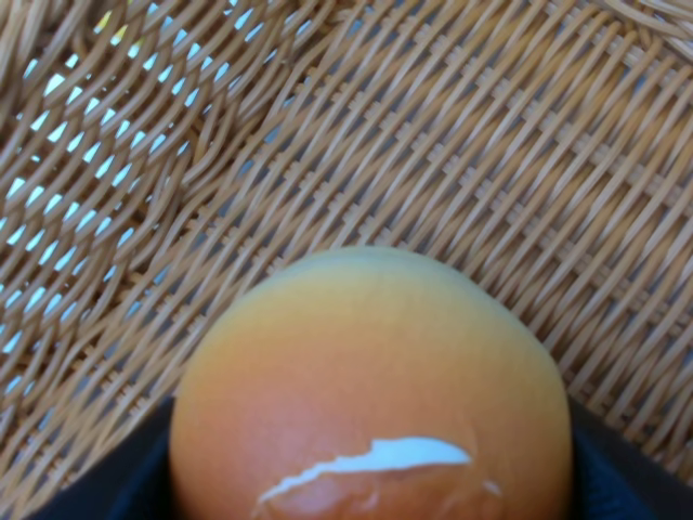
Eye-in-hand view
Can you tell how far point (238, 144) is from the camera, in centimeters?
About 17.0 cm.

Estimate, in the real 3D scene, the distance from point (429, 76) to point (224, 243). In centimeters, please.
Close to 6.8 cm.

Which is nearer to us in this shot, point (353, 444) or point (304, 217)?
It's point (353, 444).

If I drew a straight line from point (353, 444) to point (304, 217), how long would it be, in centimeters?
I get 9.3 cm.

